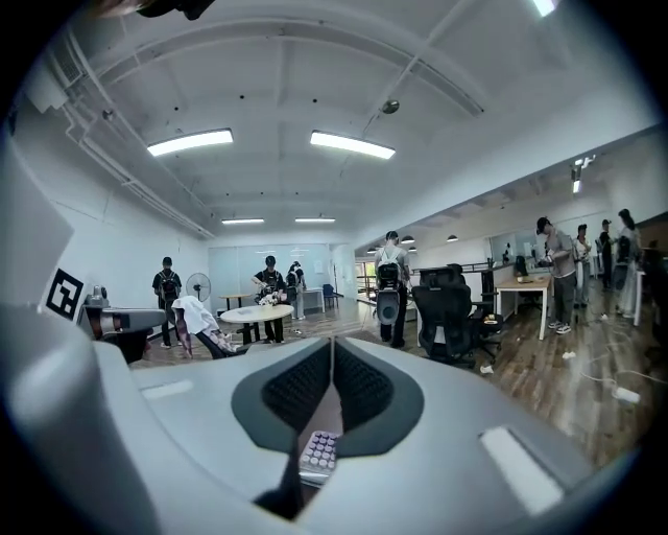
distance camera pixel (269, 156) 280.6 cm
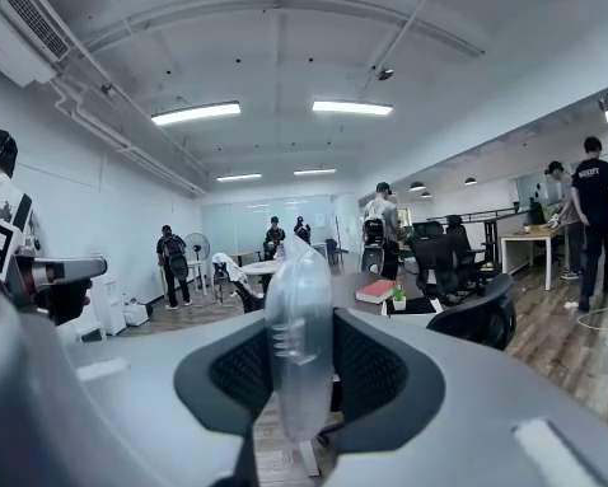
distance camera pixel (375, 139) 460.9 cm
